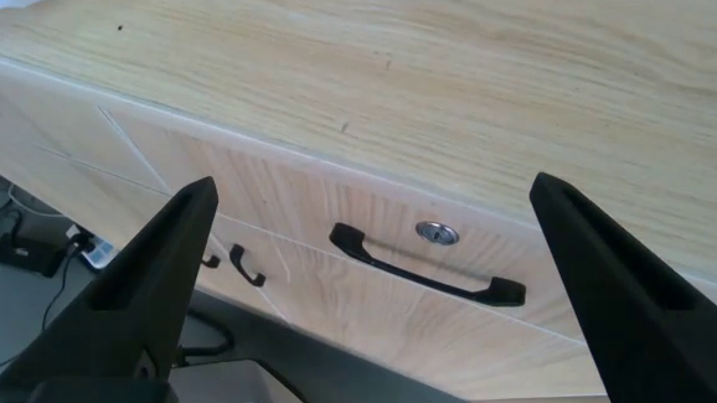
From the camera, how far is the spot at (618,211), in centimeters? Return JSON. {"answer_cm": 22.0}
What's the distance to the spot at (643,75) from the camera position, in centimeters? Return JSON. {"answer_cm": 26.7}
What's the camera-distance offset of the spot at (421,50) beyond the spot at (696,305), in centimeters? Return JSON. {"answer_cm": 18.2}
